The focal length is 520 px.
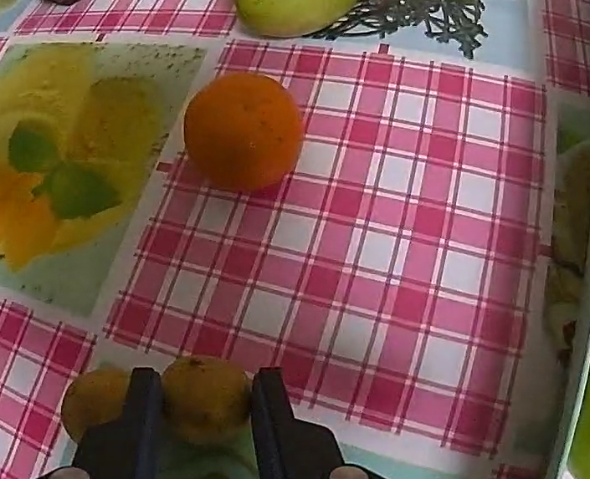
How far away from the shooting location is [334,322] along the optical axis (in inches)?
5.62

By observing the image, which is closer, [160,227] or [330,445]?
[330,445]

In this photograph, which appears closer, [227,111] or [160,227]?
[227,111]

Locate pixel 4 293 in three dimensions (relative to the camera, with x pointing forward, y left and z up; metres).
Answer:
(0.161, 0.102, -0.019)

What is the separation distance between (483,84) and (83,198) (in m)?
0.147

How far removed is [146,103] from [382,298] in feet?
0.372

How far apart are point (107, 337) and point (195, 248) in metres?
0.039

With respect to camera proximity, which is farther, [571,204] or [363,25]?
[363,25]

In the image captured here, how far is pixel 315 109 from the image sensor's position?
0.172m

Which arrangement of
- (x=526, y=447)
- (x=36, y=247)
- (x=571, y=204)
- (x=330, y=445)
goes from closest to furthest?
(x=330, y=445)
(x=526, y=447)
(x=571, y=204)
(x=36, y=247)

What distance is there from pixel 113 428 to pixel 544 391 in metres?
0.111

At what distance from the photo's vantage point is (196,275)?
154 mm

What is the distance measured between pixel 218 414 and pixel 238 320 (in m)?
0.034

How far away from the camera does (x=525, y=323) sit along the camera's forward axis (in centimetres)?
13.4

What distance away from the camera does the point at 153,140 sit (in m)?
0.177

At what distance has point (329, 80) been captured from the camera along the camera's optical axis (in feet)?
0.578

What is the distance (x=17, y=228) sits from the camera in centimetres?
17.2

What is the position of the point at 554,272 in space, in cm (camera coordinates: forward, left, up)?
(13.9, -7.8, -0.9)

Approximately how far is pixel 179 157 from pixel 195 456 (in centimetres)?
9.9

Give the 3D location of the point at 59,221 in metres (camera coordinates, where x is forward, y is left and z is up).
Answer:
(0.170, 0.083, 0.007)

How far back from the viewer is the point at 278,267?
15.2 centimetres

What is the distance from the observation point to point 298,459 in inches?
3.38

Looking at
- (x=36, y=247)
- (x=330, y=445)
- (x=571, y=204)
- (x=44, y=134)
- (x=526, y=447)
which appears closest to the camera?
(x=330, y=445)
